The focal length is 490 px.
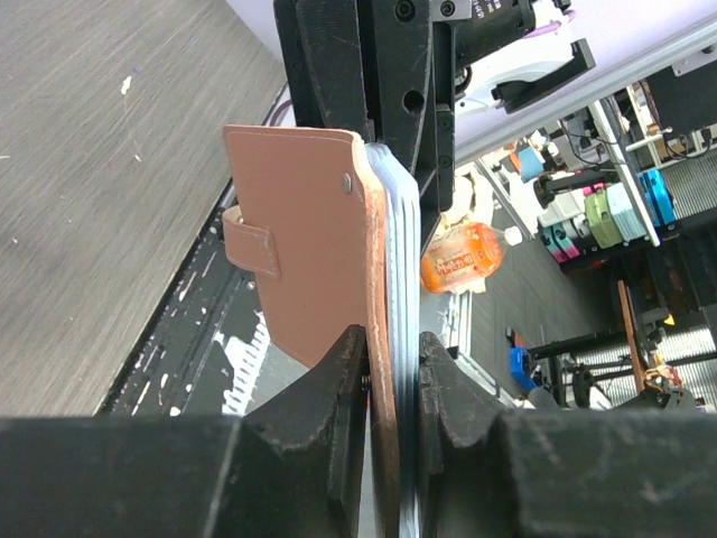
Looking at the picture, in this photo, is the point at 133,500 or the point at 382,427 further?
the point at 382,427

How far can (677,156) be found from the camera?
15.343 feet

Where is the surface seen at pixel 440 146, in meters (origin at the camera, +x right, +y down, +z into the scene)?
(0.038, -0.056, 0.218)

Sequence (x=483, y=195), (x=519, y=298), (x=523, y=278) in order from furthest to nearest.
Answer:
1. (x=523, y=278)
2. (x=519, y=298)
3. (x=483, y=195)

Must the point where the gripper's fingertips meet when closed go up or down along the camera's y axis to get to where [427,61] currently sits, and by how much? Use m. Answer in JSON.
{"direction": "up", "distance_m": 0.094}

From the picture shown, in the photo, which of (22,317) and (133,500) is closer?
(133,500)

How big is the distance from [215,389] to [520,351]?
321.3cm

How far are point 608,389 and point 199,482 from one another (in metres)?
4.31

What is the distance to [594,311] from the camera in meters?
5.69

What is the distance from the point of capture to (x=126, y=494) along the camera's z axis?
3.2 cm

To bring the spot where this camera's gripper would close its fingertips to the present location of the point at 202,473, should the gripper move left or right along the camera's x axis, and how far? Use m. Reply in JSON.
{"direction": "left", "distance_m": 0.019}

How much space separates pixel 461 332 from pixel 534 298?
3442 millimetres

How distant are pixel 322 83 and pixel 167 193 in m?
0.43

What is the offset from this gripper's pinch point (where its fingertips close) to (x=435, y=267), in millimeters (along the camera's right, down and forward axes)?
(134, -22, 740)

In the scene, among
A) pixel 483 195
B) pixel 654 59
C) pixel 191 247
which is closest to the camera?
pixel 191 247

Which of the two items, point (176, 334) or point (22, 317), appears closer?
point (22, 317)

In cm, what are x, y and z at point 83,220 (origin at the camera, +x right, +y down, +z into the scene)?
(-25.7, -4.6, 47.2)

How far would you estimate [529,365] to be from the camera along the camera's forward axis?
3438 millimetres

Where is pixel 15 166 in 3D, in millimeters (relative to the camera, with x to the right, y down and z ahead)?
(-298, -89, 441)

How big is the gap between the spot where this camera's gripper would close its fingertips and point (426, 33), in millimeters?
107

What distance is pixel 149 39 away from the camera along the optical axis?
608 mm

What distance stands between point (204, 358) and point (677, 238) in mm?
5403

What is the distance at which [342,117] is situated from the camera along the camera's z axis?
0.18 meters

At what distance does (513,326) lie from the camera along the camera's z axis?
3.57 metres

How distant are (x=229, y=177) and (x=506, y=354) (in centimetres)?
299.9

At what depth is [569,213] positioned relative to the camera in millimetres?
4519

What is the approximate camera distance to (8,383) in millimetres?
385
